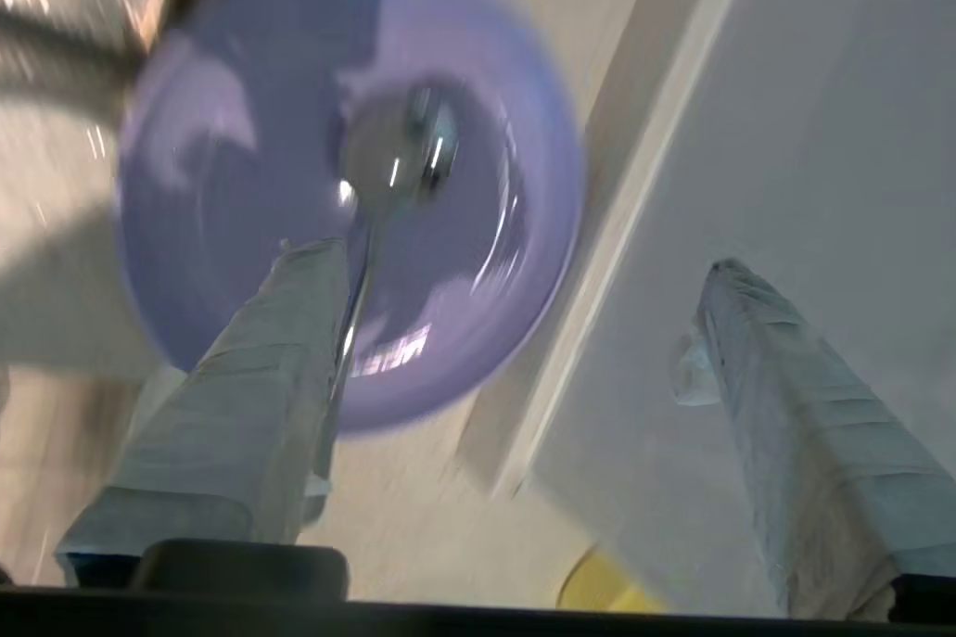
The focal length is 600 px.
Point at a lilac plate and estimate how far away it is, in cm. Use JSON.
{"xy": [243, 155], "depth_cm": 23.5}
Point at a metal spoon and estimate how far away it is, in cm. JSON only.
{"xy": [398, 155], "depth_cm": 26.5}
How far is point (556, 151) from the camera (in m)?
0.288
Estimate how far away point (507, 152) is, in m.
0.288
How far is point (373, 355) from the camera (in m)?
0.292
